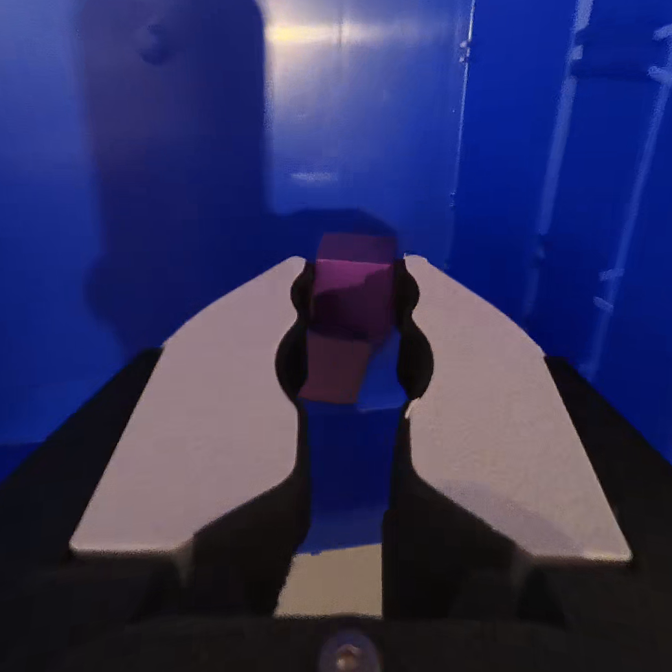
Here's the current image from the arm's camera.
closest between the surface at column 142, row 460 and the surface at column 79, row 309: the surface at column 142, row 460
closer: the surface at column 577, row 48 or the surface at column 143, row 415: the surface at column 143, row 415
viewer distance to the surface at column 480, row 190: 156 mm
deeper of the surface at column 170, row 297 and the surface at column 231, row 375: the surface at column 170, row 297
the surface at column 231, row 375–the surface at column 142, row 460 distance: 20 mm
